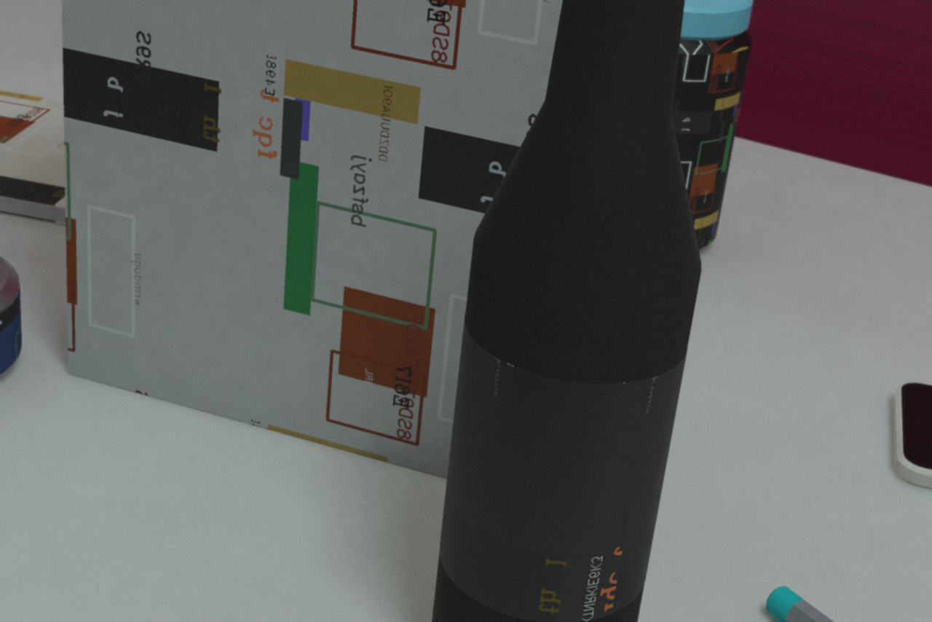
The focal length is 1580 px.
Can you tell how far the point at (x=611, y=86) is from the camera?
Options: 10.8 cm | 16.3 cm | 24.8 cm | 37.6 cm
37.6 cm
Answer this for the image: the point at (x=305, y=558) closer to the camera than the point at (x=745, y=162)?
Options: Yes | No
Yes
Need the closer of the point at (x=98, y=115) and the point at (x=842, y=210) to the camera.
Options: the point at (x=98, y=115) | the point at (x=842, y=210)
the point at (x=98, y=115)
